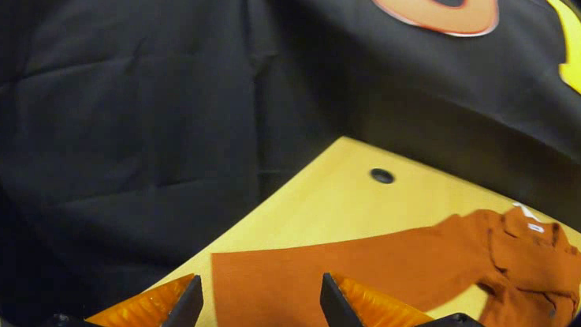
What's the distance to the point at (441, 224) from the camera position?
The point at (441, 224) has a depth from the camera of 34.4 centimetres.
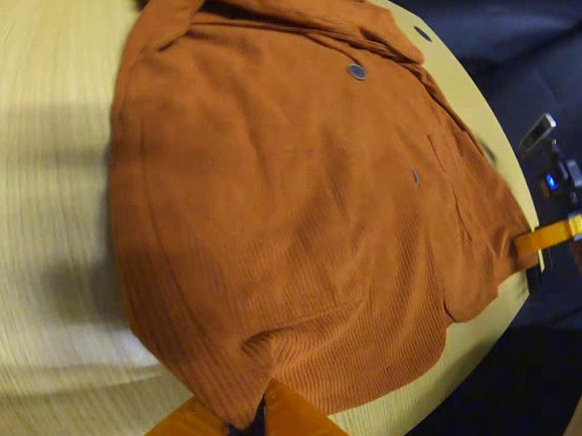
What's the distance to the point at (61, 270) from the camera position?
The point at (61, 270) has a depth from the camera of 12.3 centimetres.
